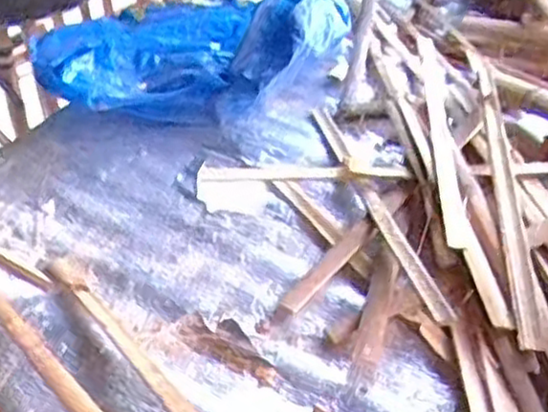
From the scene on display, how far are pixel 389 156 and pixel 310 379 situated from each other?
15.44 inches

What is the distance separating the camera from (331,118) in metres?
1.165

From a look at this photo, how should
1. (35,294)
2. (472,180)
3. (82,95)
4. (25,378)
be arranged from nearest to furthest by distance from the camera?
(25,378) → (35,294) → (472,180) → (82,95)

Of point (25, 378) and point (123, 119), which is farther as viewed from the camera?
point (123, 119)

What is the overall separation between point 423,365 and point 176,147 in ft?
1.586

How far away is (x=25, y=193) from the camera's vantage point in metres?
1.011

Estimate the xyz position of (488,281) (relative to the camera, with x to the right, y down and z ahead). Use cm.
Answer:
(23.0, 8.0, 84.2)

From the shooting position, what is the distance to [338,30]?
1.167m

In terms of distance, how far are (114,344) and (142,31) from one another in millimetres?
697

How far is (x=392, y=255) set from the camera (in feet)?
2.906

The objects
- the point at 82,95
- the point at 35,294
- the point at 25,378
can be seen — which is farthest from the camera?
the point at 82,95

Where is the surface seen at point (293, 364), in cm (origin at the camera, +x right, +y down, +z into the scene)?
(2.0, 16.4, 80.9)

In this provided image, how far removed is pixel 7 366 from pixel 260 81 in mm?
538

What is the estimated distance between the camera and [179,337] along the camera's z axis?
82.8cm

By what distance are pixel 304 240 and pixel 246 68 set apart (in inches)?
12.69

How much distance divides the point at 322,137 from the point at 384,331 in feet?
1.235

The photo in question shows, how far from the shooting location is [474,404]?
0.749m

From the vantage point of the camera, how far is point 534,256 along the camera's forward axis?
2.877ft

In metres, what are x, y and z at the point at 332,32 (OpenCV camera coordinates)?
(0.087, -0.260, 1.145)

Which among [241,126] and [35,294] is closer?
[35,294]

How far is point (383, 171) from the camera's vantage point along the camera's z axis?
3.343ft

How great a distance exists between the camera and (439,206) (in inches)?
37.06
